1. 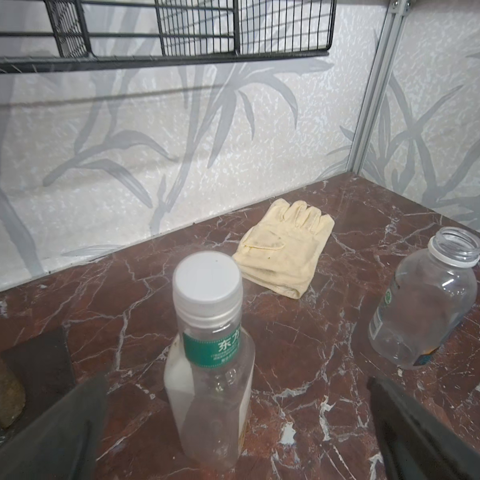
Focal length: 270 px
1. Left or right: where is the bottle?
right
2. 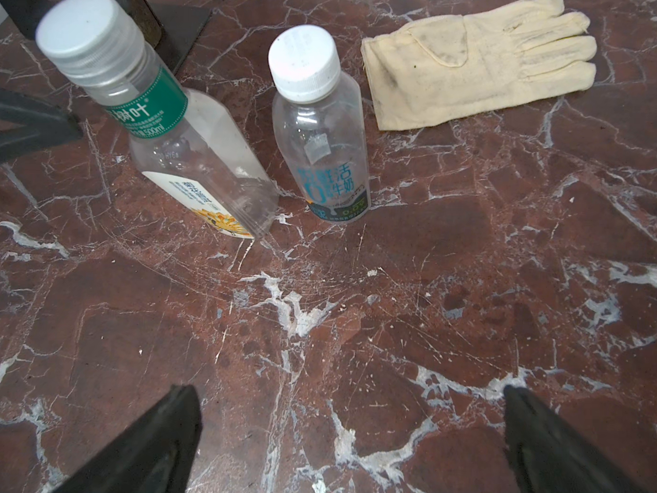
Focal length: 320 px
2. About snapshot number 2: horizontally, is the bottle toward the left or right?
left
